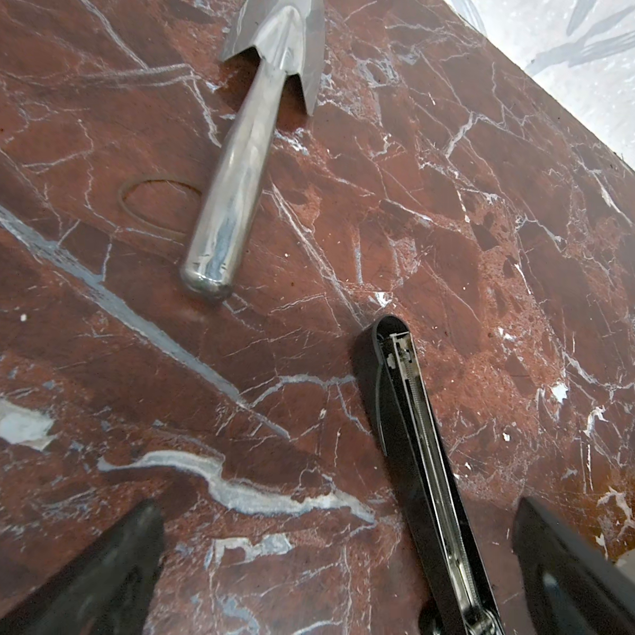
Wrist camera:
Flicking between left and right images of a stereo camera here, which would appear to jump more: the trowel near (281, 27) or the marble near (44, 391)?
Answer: The marble
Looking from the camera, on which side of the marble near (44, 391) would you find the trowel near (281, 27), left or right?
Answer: Right
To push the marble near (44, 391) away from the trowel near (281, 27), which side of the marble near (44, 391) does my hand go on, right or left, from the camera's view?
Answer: Right
